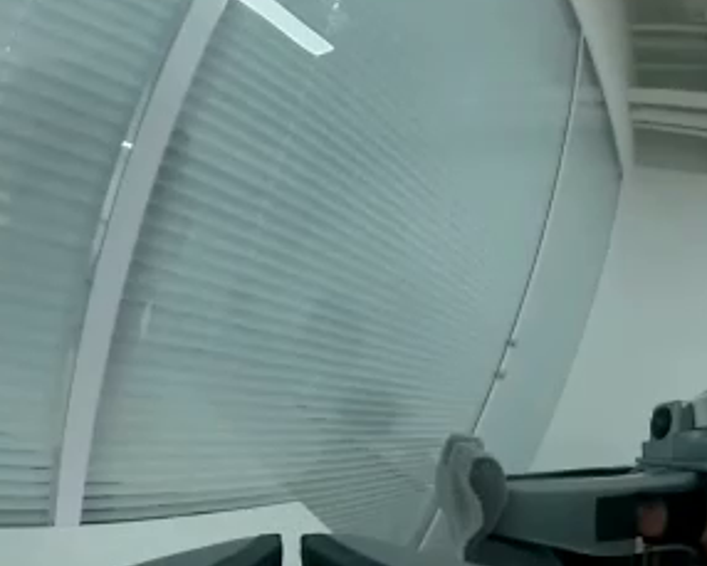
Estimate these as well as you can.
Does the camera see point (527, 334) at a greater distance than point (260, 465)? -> yes
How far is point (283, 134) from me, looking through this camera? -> 47.2 centimetres
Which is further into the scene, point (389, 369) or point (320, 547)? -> point (389, 369)
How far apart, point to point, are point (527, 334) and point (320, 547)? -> 126.2 centimetres
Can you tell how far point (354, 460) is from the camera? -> 69.8 centimetres
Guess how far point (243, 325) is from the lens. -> 47.4 centimetres
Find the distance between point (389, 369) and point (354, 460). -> 20.1 centimetres
